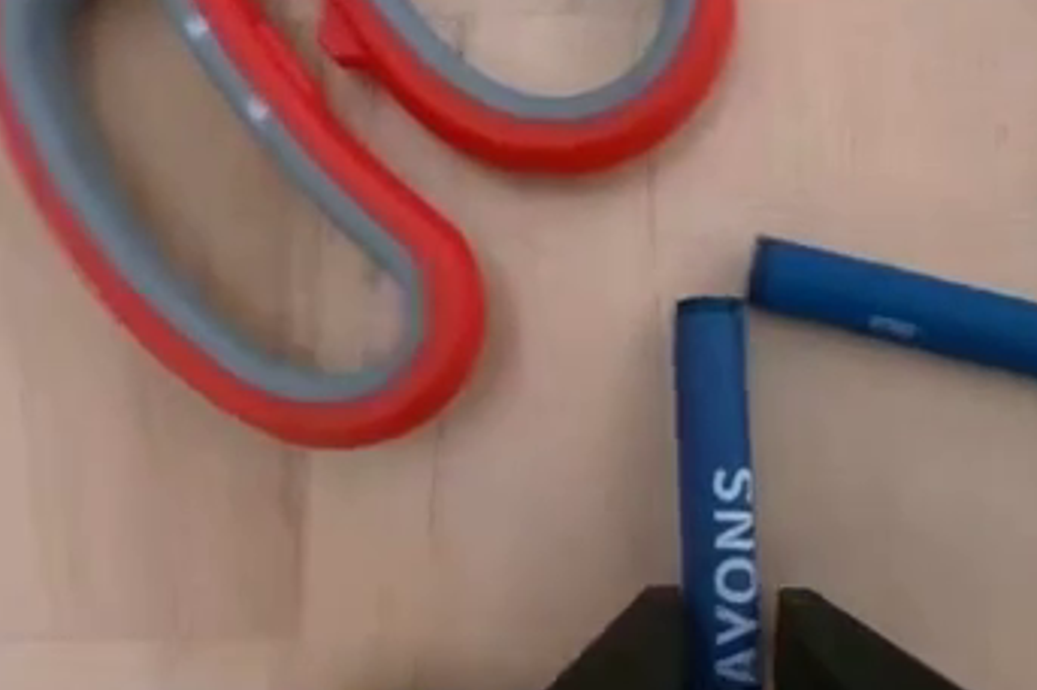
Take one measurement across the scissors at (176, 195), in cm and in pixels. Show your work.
Actual size ~ 3.2 cm
Edge pixels: (82, 271), (316, 84)
Size in the image = sqrt((316 - 82)**2 + (271 - 84)**2) = 300 px
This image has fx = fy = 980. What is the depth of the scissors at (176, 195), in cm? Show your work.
Depth = focal length * actual size / size in the image = 980 * 3.2 / 300 = 10.5 cm
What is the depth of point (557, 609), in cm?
11.1
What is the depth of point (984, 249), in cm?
10.8
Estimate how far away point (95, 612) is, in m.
0.113
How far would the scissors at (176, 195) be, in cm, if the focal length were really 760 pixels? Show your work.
Depth = focal length * actual size / size in the image = 760 * 3.2 / 300 = 8.1 cm
